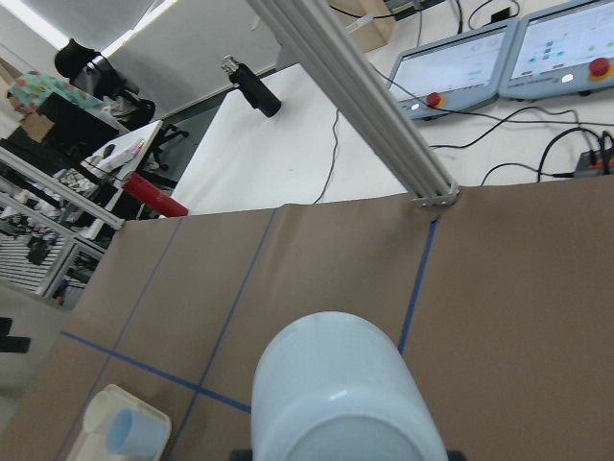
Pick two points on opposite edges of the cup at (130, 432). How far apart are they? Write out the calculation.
Actual size ≈ 9.8 cm
Opposite edges: (109, 430), (164, 436)
Size in the image = √((164 − 109)² + (436 − 430)²) = 55 px
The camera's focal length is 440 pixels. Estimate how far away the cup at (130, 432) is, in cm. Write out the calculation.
Depth = focal length × actual size / size in the image = 440 × 9.8 / 55 = 78.4 cm
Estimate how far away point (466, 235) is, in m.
0.634
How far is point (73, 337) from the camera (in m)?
1.309
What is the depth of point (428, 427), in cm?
13.8
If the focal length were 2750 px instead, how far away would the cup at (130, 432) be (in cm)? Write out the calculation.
Depth = focal length × actual size / size in the image = 2750 × 9.8 / 55 = 490.0 cm
